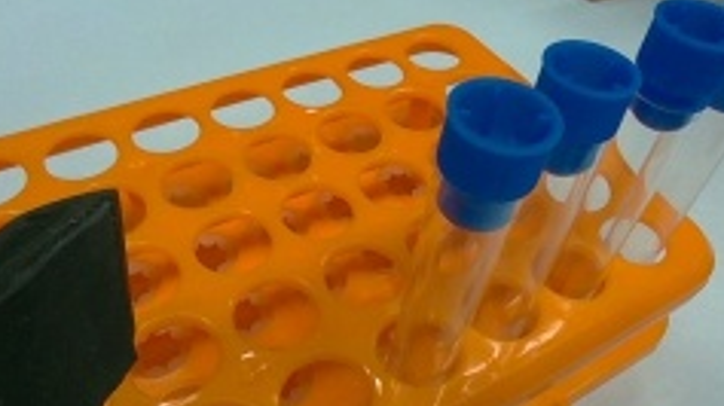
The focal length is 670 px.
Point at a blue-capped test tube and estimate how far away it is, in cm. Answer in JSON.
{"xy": [505, 126], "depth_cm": 9.6}
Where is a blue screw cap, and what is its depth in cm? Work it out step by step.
Pixel: (698, 41)
Edge pixels: (640, 116), (716, 6)
Apparent size = sqrt((716 - 640)^2 + (116 - 6)^2) = 134 px
True size: about 2.2 cm
Distance = focal length * true size / apparent size = 670 * 2.2 / 134 = 11.0 cm
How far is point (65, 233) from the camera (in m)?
0.075
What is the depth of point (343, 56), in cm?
21.4
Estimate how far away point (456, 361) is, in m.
0.136
